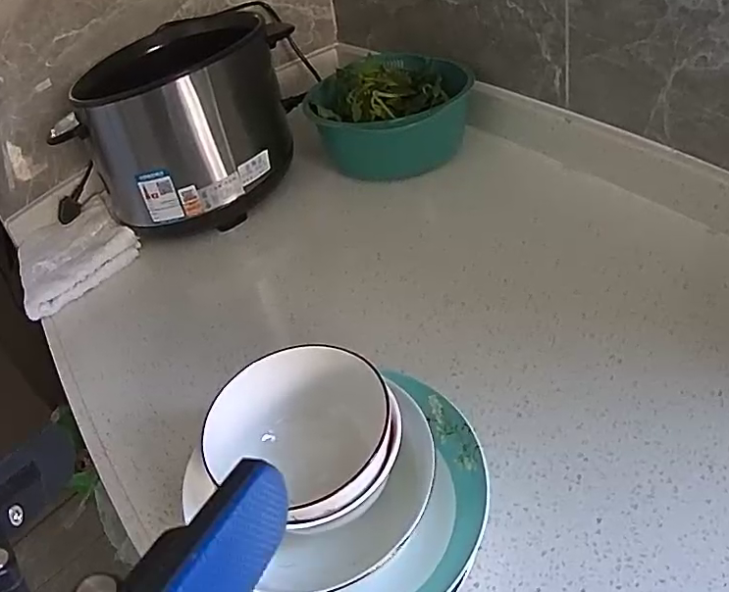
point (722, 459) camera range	14 in
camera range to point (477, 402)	18 in
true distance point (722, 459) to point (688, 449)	1 in
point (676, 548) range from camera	13 in
